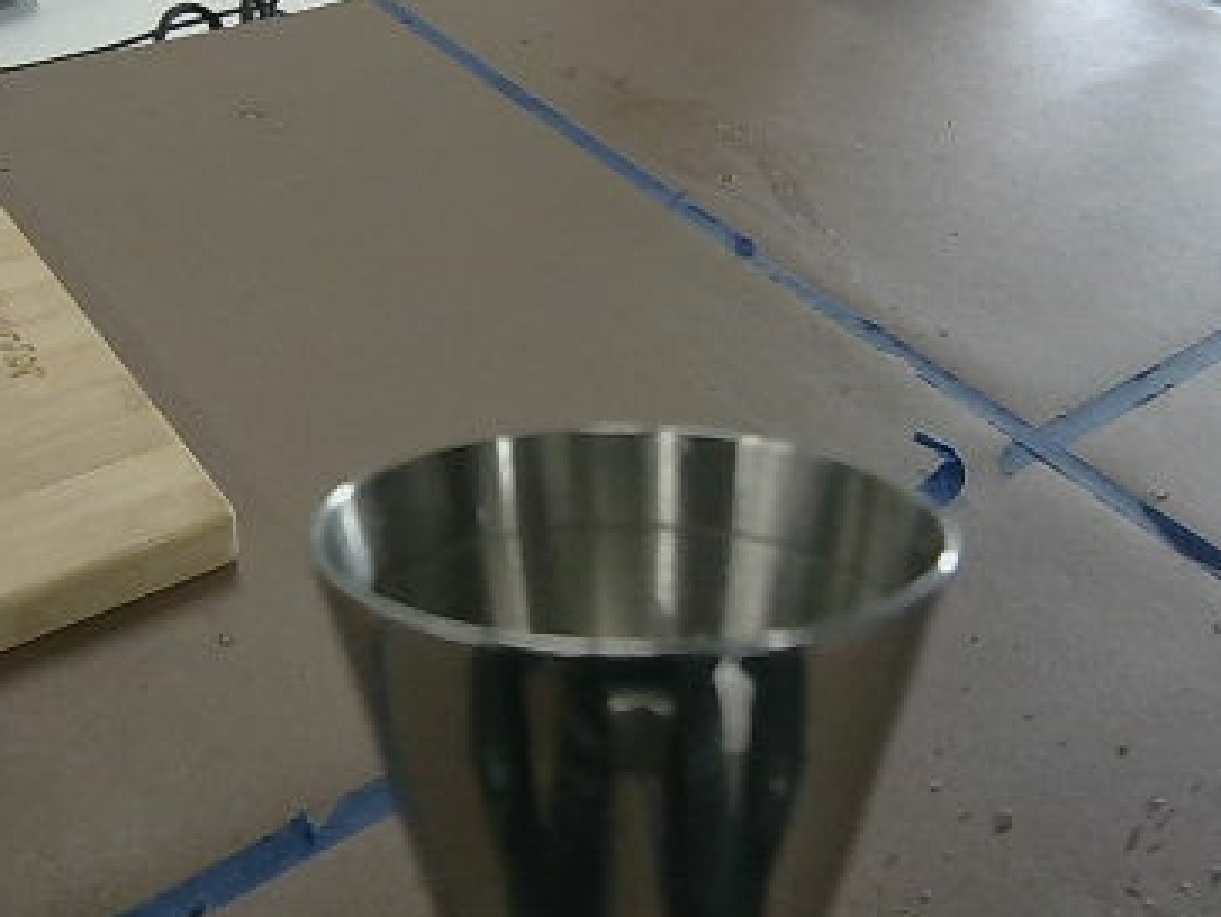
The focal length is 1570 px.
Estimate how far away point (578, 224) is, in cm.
59.5
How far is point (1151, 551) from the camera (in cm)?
45.8
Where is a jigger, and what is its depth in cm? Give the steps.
Location: (615, 827)
Endpoints: (376, 733), (888, 733)
Apparent size = 888 − 376 = 512 px
Physical size ≈ 3.7 cm
Distance from the camera = focal length × physical size ÷ apparent size = 1570 × 3.7 ÷ 512 = 11.3 cm
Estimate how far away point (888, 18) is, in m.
0.788
